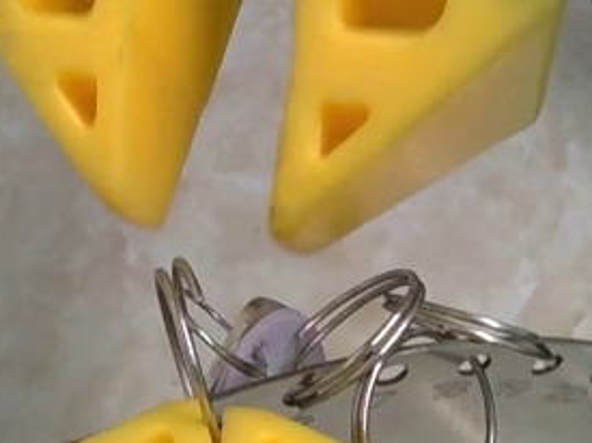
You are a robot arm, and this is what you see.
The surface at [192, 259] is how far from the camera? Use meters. roughly 0.445 meters
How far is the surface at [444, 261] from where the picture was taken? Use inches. roughly 16.7 inches
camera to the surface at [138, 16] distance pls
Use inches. roughly 3.6 inches
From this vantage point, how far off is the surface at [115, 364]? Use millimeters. roughly 408 millimeters
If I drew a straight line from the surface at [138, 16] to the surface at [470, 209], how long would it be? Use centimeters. roughly 36.7 centimeters
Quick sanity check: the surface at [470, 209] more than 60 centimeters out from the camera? no
